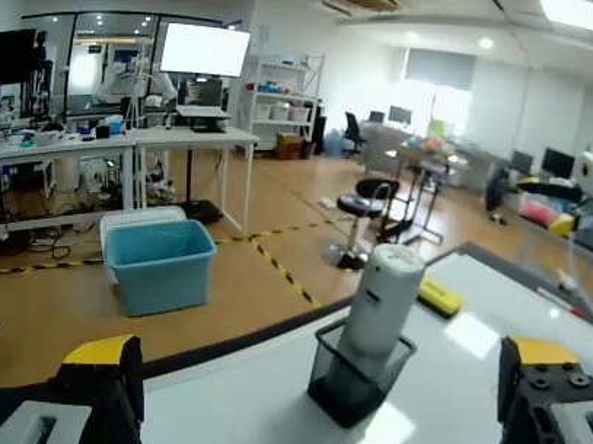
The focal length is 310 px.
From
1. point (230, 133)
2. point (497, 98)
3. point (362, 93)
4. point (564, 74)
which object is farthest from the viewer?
point (362, 93)

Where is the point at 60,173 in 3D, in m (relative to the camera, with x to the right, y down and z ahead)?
(-2.754, -0.509, 2.776)

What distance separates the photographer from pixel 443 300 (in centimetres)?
47.1

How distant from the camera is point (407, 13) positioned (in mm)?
3583

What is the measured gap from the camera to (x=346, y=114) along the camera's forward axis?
5248 millimetres

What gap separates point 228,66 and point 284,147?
100.45 inches

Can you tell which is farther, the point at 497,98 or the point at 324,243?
the point at 497,98

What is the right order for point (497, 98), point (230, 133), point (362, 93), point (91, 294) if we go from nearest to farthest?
point (91, 294) → point (230, 133) → point (497, 98) → point (362, 93)

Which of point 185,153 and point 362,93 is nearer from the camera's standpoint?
point 185,153

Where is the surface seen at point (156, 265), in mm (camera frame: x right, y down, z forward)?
(-624, 197, 1268)

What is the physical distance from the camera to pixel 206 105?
83.40 inches

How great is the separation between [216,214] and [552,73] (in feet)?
15.789

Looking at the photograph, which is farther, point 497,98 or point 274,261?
point 497,98

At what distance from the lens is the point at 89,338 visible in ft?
3.715

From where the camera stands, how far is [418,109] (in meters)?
4.881

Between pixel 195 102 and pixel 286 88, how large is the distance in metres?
2.980

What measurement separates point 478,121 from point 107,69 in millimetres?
6201

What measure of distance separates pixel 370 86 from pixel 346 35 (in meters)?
1.119

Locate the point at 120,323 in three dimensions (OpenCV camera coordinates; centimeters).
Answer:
(-86.9, 50.1, 127.8)

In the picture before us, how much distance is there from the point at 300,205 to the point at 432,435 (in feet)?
9.081

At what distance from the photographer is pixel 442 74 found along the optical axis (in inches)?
172.78

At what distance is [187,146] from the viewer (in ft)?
5.479

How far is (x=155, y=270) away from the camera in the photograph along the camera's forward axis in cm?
127.6
